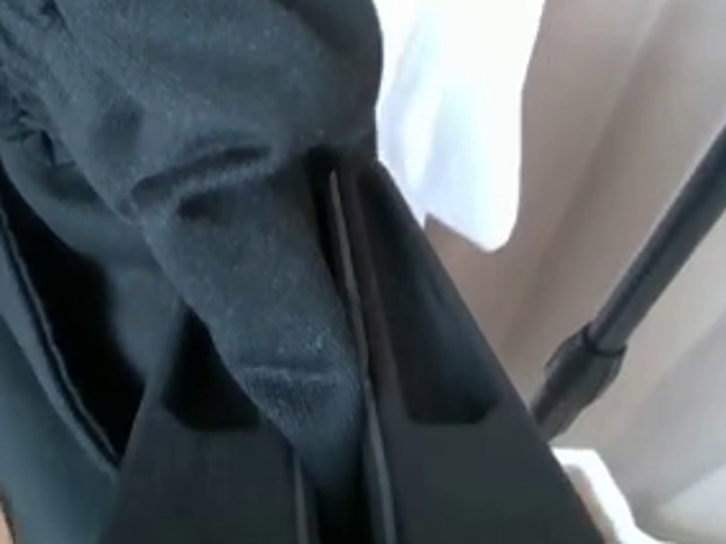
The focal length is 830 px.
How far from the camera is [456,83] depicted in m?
0.632

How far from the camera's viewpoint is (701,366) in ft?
3.430

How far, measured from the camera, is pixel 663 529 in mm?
1264

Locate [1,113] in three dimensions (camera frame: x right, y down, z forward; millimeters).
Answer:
(-49, -22, 106)

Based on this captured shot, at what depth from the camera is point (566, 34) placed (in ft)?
2.785

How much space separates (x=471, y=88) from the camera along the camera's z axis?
62.7cm

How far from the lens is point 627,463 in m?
1.246

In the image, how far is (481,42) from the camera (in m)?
0.599

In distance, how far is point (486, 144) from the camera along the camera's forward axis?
0.656 meters

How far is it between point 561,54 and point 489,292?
40.1 cm

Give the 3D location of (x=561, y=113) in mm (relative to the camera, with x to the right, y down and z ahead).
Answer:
(211, -173, 924)

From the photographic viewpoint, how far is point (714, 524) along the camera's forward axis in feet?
3.902

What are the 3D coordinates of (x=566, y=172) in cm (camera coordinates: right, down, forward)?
(22.9, -11.6, 98.6)
